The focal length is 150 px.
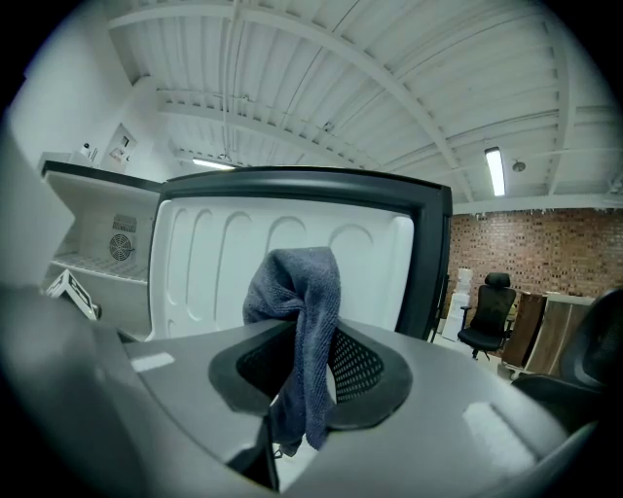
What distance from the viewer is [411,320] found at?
0.100 metres

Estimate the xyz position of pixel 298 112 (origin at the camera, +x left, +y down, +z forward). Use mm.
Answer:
(236, -1776, 1536)

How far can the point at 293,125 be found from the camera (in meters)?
1.796

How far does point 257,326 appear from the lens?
83mm

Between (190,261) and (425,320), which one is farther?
(190,261)

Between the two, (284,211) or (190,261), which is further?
(190,261)

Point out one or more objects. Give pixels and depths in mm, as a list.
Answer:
- cloth (303,311): 89 mm

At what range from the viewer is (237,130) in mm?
1915

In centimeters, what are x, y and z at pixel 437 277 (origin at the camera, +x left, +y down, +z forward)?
(-10.0, 2.6, 9.9)

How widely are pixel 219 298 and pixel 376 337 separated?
16.6cm

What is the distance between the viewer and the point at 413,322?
10.0cm

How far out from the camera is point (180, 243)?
0.169 meters

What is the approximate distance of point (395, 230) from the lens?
0.113 m

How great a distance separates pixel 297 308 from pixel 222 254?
0.116m

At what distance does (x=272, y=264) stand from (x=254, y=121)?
8.548 feet

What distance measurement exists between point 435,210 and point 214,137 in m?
3.427

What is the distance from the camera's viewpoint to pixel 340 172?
11.9 cm

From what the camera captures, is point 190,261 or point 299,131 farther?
point 299,131
